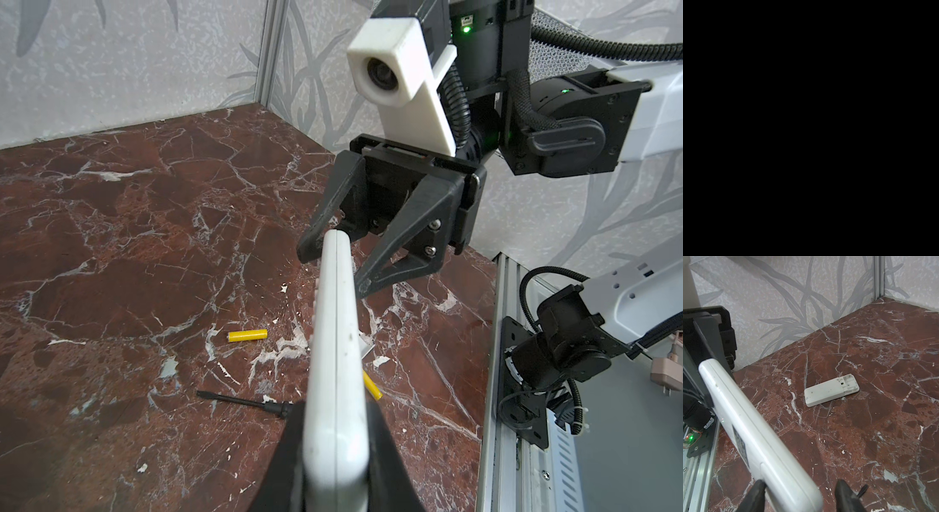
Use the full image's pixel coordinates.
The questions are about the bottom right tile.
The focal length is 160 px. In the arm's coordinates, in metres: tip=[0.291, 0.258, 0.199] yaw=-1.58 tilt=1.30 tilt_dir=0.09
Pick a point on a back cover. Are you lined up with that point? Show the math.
Back cover: pixel (788, 488)
Spot straight below the gripper: (796, 486)
Gap right in the image ~ 0.002 m
Gap up in the image ~ -0.007 m
Image right, in the arm's axes = (cos(yaw), sin(yaw)) = (cos(-1.58), sin(-1.58)) = (-0.009, -1.000)
Image up, in the arm's axes = (-sin(yaw), cos(yaw)) = (1.000, -0.009)
Move = gap right * image right + gap up * image up = 0.002 * (-0.009, -1.000) + (-0.007) * (1.000, -0.009) = (-0.007, -0.002) m
Target = tip + move = (0.291, 0.258) + (-0.007, -0.002) = (0.284, 0.256) m
Length of the move = sqrt((-0.007)**2 + (-0.002)**2) = 0.007 m
Lined up (within 0.02 m)? 0.007 < 0.02, so yes
